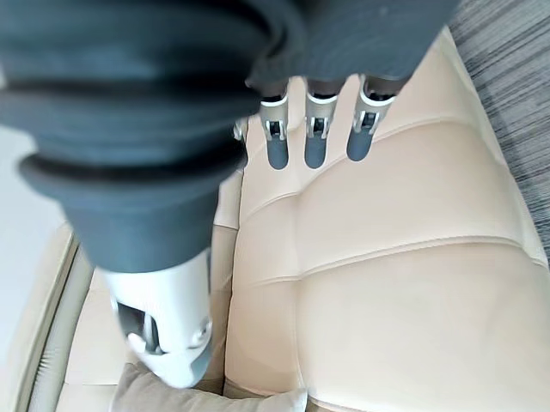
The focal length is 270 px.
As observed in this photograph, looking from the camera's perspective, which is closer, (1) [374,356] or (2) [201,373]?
(2) [201,373]

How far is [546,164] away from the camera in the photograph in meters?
0.541

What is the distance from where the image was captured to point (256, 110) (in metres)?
0.065

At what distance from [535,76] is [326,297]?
2.263 feet

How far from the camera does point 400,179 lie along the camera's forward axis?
0.383 metres

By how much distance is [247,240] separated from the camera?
0.675 meters

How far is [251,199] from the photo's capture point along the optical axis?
2.327 ft

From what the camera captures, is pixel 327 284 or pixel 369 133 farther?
pixel 327 284

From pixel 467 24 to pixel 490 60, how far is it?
155mm

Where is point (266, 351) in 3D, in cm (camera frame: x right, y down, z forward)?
(0.8, 24.8, 51.0)

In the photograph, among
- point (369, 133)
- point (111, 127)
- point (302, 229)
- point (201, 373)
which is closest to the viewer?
point (111, 127)

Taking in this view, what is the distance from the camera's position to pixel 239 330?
1.974 feet

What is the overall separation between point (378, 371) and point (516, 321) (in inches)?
6.04

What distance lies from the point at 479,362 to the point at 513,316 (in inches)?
2.32

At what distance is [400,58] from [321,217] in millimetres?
416

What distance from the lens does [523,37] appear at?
24.43 inches

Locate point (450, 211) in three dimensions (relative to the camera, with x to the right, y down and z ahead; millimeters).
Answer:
(234, -10, 337)

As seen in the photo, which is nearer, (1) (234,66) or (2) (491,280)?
(1) (234,66)

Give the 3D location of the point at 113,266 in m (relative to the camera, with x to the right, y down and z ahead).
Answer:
(-0.033, 0.010, 0.061)

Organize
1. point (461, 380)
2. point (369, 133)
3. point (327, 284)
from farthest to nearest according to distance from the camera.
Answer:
point (327, 284), point (461, 380), point (369, 133)

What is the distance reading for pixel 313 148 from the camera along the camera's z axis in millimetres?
177

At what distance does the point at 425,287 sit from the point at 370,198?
0.474 ft

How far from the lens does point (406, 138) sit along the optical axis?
398 mm
